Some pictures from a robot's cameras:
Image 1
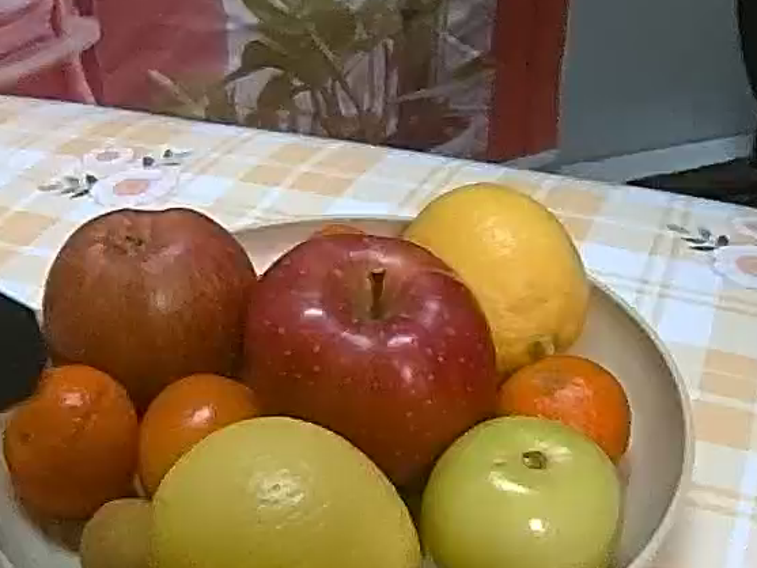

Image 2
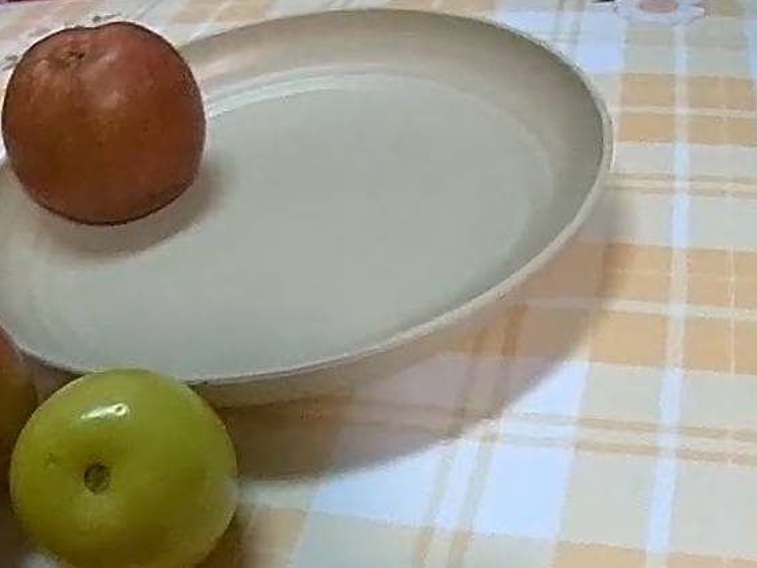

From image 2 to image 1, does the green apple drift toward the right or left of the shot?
Right.
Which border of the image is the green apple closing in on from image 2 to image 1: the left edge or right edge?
Right edge.
